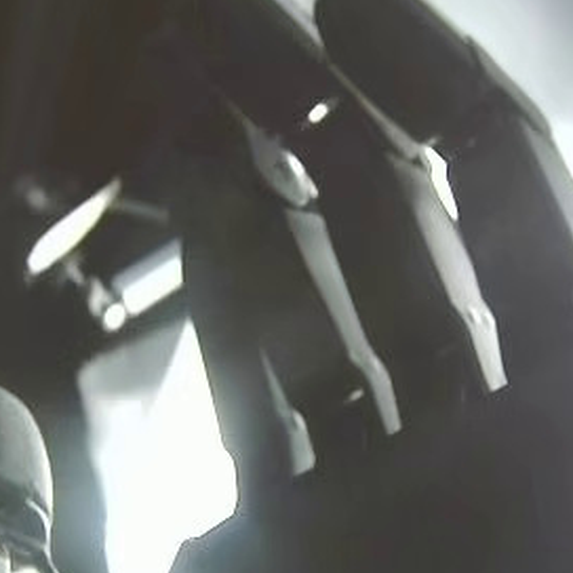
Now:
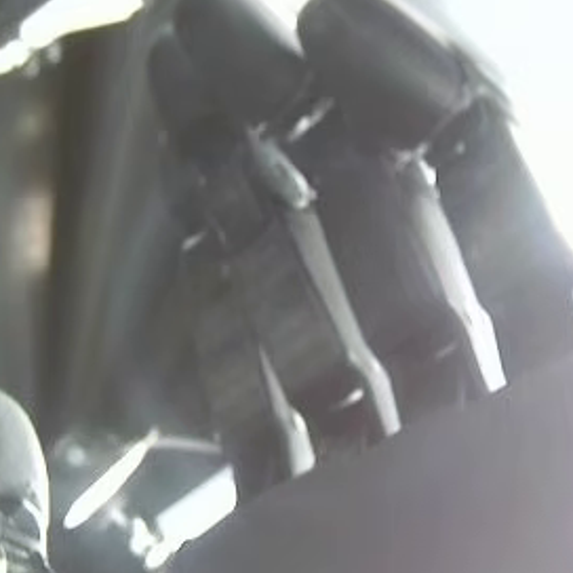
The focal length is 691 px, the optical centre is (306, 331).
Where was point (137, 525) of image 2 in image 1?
[95, 284]
